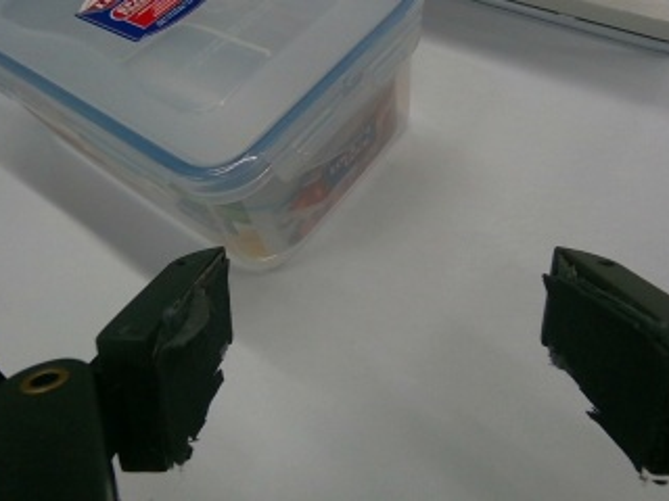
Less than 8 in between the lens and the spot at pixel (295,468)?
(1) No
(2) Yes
2
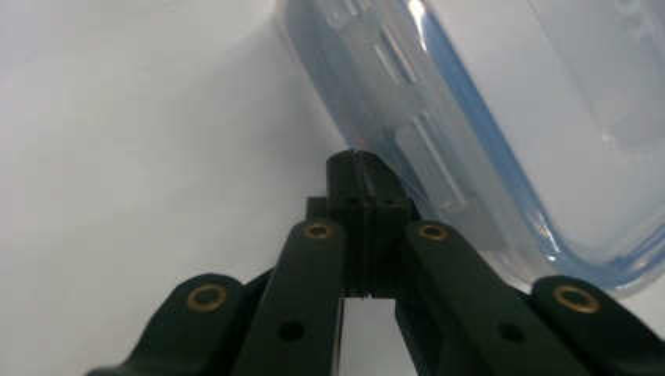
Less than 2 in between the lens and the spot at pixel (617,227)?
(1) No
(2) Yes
1
